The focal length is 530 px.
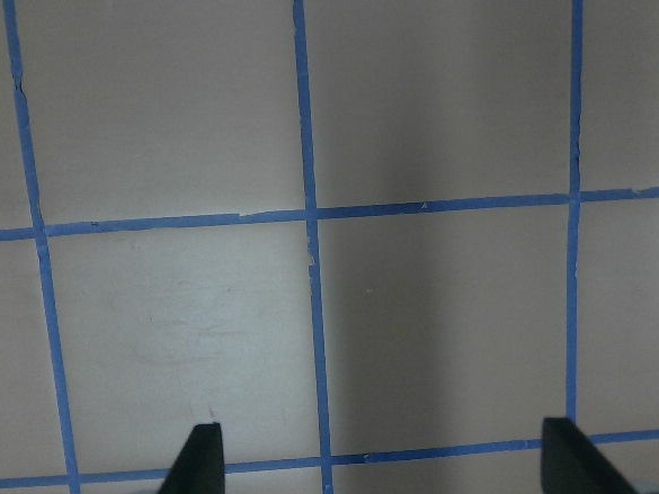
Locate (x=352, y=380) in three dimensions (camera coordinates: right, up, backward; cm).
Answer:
(2.2, -12.9, -51.0)

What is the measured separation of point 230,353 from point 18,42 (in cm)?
32.2

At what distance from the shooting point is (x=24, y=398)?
0.51 m

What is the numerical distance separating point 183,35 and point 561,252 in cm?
38.5

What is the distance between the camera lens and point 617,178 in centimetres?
46.7

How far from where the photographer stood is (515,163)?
0.46 m

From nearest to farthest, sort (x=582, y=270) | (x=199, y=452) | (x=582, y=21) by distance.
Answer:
(x=199, y=452)
(x=582, y=21)
(x=582, y=270)

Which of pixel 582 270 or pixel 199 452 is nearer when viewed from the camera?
pixel 199 452

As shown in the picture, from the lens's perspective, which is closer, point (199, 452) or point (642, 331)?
point (199, 452)

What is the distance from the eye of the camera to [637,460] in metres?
0.53

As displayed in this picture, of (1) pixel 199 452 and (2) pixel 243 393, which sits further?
(2) pixel 243 393

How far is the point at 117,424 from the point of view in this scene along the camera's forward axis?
1.690ft

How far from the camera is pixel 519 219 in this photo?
0.47 meters

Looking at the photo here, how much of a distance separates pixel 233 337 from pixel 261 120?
0.20 metres

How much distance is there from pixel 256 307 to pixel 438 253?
0.18 metres

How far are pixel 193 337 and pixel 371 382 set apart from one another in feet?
0.57

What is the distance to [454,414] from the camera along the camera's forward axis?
1.708 feet

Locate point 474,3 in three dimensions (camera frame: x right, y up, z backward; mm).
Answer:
(121, 202, -432)

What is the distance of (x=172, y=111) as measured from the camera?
17.82 inches

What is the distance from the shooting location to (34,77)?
1.459 ft

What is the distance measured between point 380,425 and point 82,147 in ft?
1.24

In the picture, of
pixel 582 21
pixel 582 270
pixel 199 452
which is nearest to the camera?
pixel 199 452

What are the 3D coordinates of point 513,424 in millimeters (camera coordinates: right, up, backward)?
(184, -178, -524)
